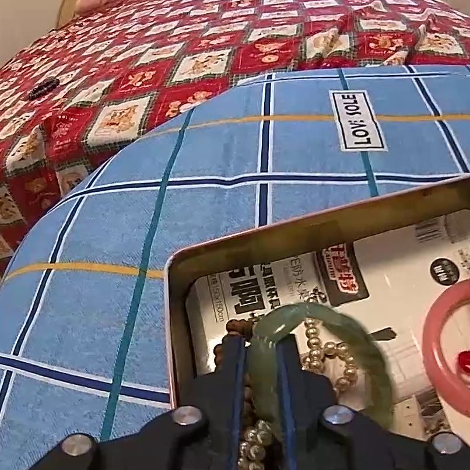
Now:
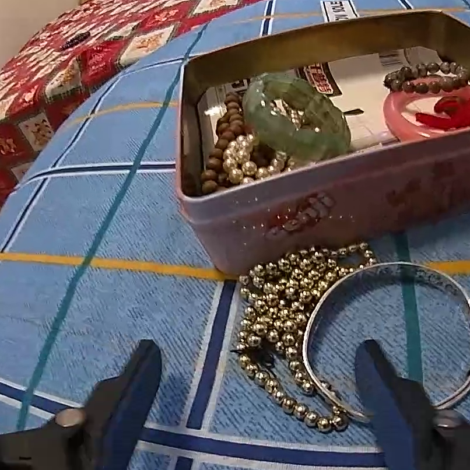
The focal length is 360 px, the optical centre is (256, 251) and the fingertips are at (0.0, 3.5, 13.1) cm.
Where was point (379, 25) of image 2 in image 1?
[425, 196]
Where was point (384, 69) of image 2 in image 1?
[420, 247]
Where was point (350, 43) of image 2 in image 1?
[386, 220]
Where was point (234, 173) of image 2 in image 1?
out of view
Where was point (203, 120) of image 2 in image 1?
[194, 326]
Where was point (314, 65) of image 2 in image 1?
[336, 245]
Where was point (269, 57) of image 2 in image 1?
[279, 240]
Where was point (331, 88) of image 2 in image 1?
[356, 284]
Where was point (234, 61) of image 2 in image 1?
[232, 247]
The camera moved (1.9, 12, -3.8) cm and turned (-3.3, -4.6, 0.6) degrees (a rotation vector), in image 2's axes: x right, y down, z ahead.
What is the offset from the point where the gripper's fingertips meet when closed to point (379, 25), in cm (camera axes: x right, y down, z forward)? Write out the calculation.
Same point in image 1: (425, 196)
Lens distortion: too large to triangulate
Estimated depth ≈ 20.8 cm
Right of the camera ≈ 8.8 cm
Down from the camera ≈ -16.2 cm
From the fingertips = (right, down, depth) - fingertips = (8.8, -16.2, 20.8) - (0.0, 3.5, 13.1) = (8.8, -19.7, 7.7) cm
If I closed now, would that point be between the fingertips? no
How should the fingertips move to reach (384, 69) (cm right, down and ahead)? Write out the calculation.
Same point in image 1: (420, 247)
Lens distortion: too large to triangulate
Estimated depth ≈ 22.8 cm
Right of the camera ≈ 9.5 cm
Down from the camera ≈ -13.5 cm
From the fingertips = (right, down, depth) - fingertips = (9.5, -13.5, 22.8) - (0.0, 3.5, 13.1) = (9.5, -17.0, 9.7) cm
If I closed now, would that point be between the fingertips? no
